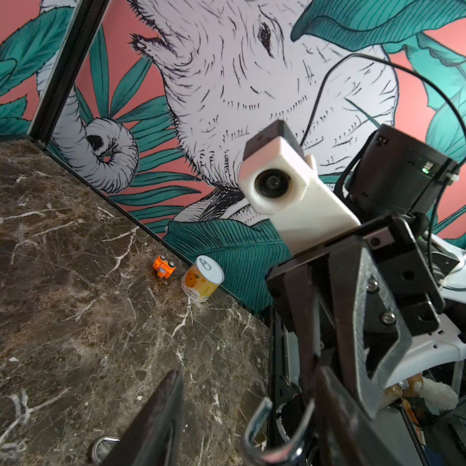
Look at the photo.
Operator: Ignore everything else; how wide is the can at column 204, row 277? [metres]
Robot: Around 0.092 m across.
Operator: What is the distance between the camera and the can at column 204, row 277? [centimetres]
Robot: Somewhere near 56.1 cm.
